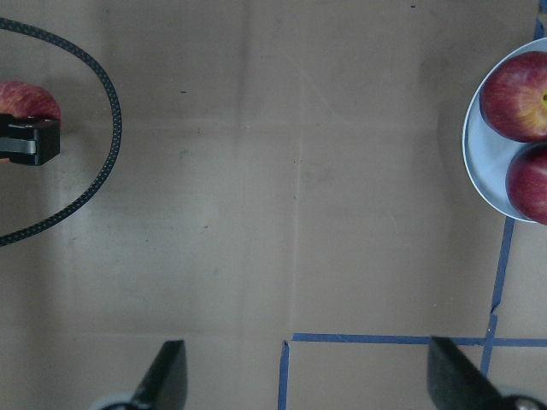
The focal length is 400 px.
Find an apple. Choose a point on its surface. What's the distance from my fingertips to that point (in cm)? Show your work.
Where the fingertips would meet: at (304, 348), depth ≈ 16.0 cm
Apple: at (514, 91), depth ≈ 33.5 cm
Ahead = object depth − fingertip depth = 33.5 − 16.0 = 17.5 cm
Right of the fingertips ≈ 19.1 cm
Down from the fingertips ≈ -15.4 cm
Total distance = √(ahead² + right² + down²) = √(17.5² + 19.1² + (-15.4)²) = 30.1 cm
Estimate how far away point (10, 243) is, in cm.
42.8
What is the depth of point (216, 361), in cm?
46.3
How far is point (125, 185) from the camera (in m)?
0.420
